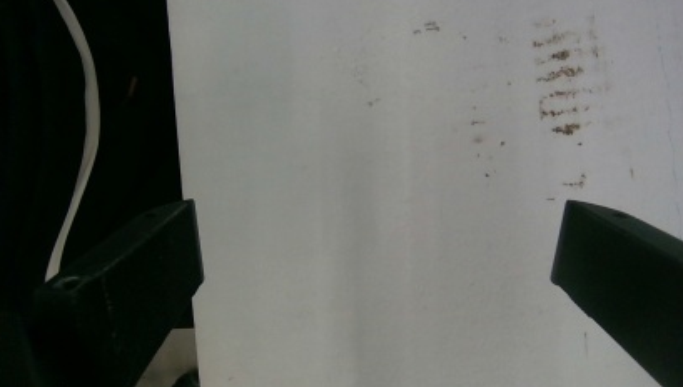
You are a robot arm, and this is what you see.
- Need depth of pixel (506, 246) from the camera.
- 21.9 centimetres.
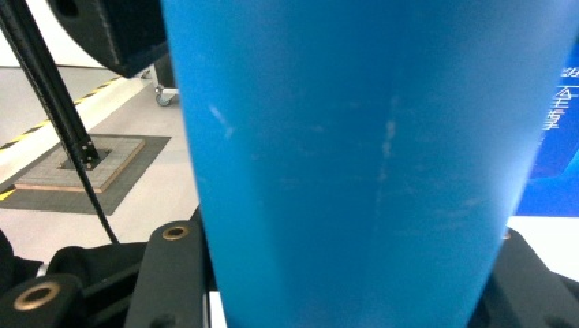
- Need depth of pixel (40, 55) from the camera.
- 116.2 centimetres.
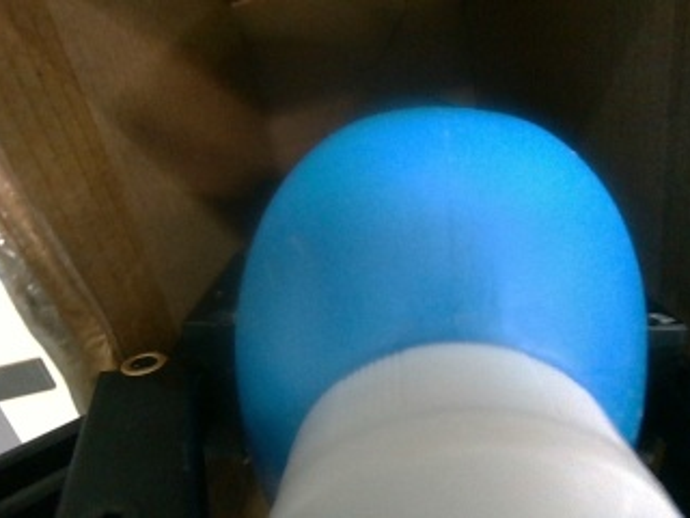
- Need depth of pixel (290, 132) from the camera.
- 20.5 centimetres.
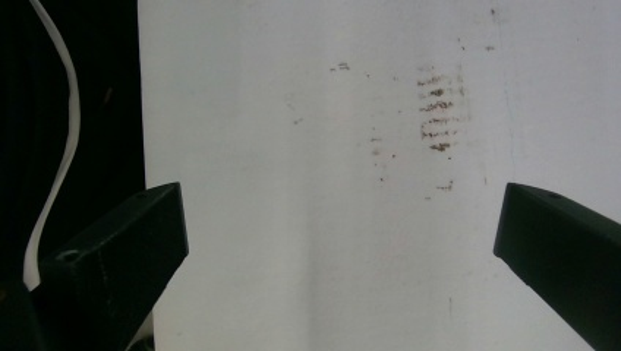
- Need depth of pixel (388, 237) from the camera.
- 25.8 centimetres.
